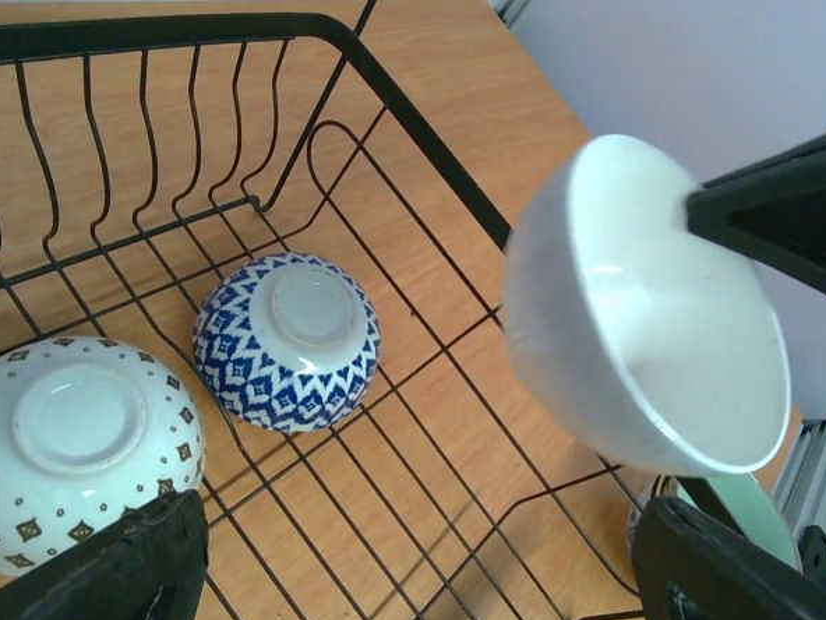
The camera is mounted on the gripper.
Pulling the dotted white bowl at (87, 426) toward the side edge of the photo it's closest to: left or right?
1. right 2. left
2
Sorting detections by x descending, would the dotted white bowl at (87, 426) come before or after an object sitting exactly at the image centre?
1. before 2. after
2
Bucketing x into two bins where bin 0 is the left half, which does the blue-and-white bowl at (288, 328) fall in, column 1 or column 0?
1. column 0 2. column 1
1
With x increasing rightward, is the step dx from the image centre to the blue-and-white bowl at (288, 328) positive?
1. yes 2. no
2
